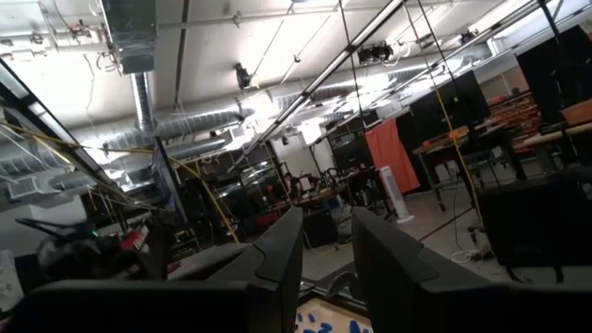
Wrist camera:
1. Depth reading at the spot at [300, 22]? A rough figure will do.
Around 3.8 metres.
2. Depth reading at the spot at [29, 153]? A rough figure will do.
Around 3.8 metres.
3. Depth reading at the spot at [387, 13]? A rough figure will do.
Around 3.6 metres.
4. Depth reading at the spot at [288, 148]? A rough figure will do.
Around 5.9 metres.
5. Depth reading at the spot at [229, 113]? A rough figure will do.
Around 4.9 metres.
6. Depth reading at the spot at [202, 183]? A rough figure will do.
Around 1.5 metres.
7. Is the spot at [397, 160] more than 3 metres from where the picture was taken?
Yes.
